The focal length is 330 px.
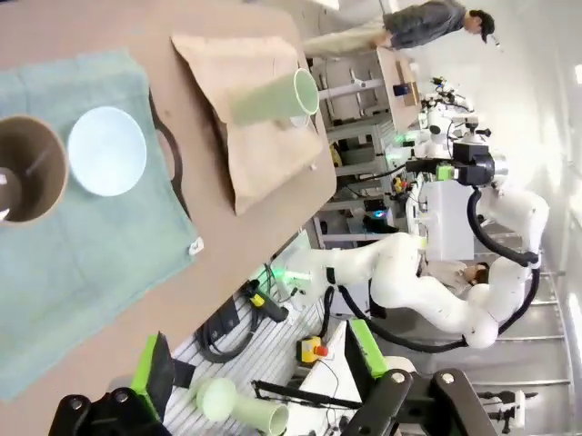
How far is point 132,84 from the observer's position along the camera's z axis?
420 mm

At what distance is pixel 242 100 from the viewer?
607 millimetres

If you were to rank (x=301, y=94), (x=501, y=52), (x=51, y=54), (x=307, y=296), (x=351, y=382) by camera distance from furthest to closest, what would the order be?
(x=501, y=52), (x=351, y=382), (x=307, y=296), (x=301, y=94), (x=51, y=54)

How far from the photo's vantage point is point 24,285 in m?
0.300

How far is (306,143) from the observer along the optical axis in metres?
0.859

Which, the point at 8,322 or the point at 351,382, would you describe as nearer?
the point at 8,322

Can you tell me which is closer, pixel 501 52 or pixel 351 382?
pixel 351 382

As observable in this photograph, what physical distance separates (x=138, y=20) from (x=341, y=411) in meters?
1.443

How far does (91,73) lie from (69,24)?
0.311 feet

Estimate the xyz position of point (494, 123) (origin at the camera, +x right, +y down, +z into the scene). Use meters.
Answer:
(2.872, -1.390, 3.727)

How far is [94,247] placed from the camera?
385 millimetres

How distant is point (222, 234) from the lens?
61.0 centimetres

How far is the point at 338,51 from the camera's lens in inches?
88.04

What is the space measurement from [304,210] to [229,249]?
0.304 metres

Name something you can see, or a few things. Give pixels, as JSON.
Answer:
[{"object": "tumblers", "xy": [32, 167]}]

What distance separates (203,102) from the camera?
1.879 feet

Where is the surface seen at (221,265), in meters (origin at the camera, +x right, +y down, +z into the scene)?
(-0.116, 0.075, 0.605)

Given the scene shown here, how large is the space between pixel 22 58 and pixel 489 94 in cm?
488.9
